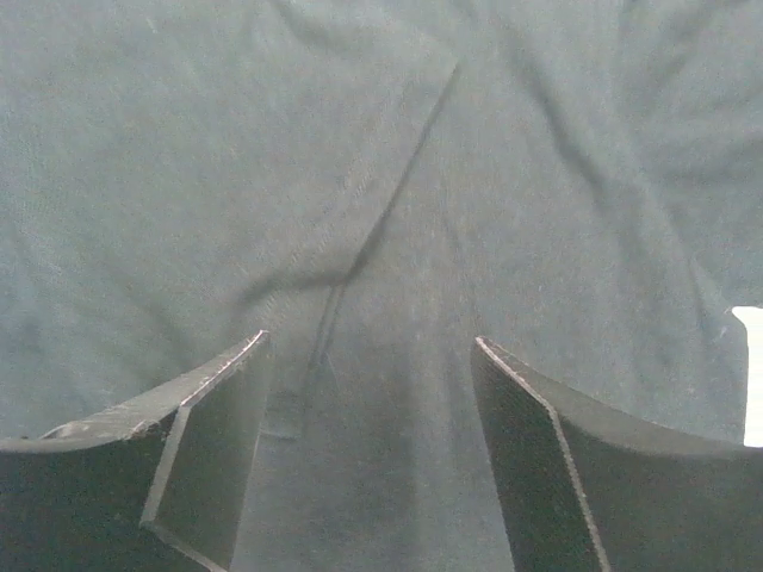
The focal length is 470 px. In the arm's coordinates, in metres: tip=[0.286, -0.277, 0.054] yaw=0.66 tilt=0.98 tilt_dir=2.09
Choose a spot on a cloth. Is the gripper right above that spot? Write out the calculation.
Cloth: at (383, 184)
Where the gripper would land: (349, 343)
Error right in the image ≈ 0.013 m
Error up in the image ≈ 0.066 m
Image right, in the arm's axes = (cos(yaw), sin(yaw)) = (cos(0.66), sin(0.66)) = (0.790, 0.613)
Image up, in the arm's axes = (-sin(yaw), cos(yaw)) = (-0.613, 0.790)
Move = error right × image right + error up × image up = 0.013 × (0.790, 0.613) + 0.066 × (-0.613, 0.790) = (-0.030, 0.060) m
Goal = tip + move = (0.286, -0.277) + (-0.030, 0.060) = (0.256, -0.217) m
Distance to move = √((-0.030)² + 0.060²) = 0.067 m
Lined up (within 0.02 m)? 0.067 ≥ 0.02, so no
